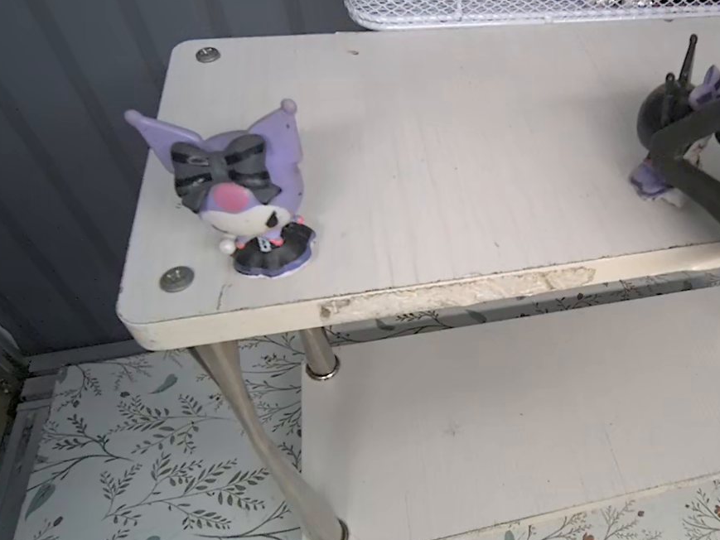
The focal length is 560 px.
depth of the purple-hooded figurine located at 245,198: 21 cm.
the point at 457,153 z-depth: 28 cm.
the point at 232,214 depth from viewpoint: 21 cm.
